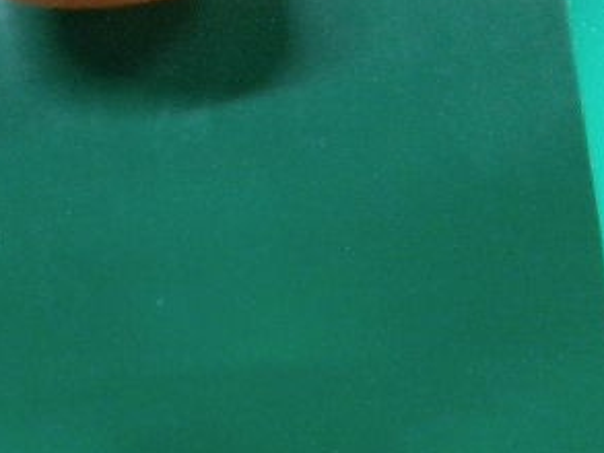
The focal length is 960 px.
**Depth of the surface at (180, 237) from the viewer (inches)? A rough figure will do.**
6

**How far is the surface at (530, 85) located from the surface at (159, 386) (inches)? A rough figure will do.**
3

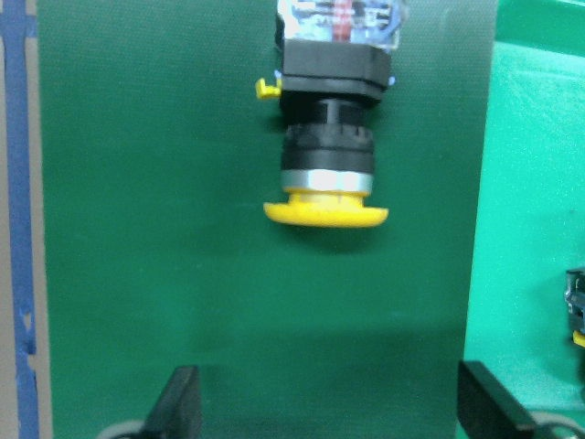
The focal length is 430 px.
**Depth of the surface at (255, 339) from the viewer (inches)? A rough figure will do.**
6

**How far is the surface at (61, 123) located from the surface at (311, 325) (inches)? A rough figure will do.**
4

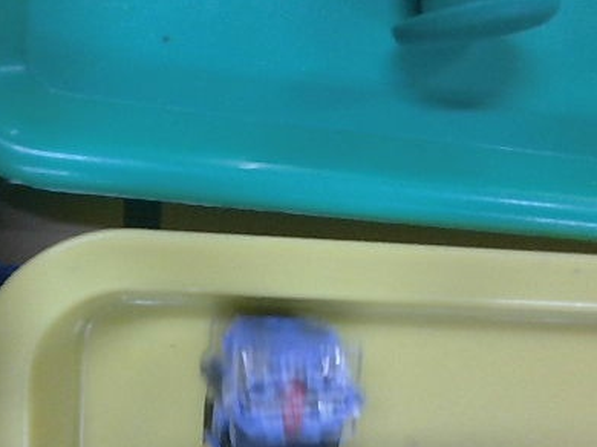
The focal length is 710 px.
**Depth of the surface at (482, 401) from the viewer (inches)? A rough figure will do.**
9

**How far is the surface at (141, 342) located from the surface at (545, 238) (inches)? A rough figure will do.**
4

